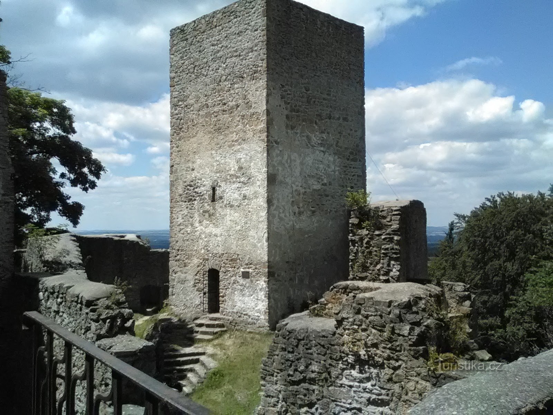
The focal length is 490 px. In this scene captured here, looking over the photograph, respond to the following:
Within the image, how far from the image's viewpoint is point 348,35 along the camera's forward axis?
14.3m

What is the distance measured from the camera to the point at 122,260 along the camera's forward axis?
54.5 ft

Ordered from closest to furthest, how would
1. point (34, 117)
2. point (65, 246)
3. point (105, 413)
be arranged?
point (105, 413) → point (65, 246) → point (34, 117)

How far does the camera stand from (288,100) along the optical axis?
12.7 metres

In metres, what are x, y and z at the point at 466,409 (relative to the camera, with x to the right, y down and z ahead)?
(1.12, 1.20, 2.89)

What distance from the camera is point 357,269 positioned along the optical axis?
37.3ft

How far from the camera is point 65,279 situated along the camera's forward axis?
24.6ft

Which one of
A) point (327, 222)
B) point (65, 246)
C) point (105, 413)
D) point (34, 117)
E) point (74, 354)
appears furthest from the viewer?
point (34, 117)

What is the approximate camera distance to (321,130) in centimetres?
1349

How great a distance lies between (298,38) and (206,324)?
7.96 m

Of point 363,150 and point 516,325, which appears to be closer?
point 363,150

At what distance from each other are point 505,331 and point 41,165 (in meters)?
18.8

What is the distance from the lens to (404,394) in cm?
674

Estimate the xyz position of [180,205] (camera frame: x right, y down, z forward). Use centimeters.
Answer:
(-284, -7, 1446)

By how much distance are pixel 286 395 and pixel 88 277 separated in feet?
30.9

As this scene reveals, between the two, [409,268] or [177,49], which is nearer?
[409,268]

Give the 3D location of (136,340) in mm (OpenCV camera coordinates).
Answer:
(-1764, 1677, 6141)

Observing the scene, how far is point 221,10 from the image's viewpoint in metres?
13.4

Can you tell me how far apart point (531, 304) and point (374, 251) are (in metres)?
11.5

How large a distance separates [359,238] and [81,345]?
957 cm

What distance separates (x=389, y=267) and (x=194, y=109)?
7.18 metres

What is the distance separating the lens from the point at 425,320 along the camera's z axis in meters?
6.76
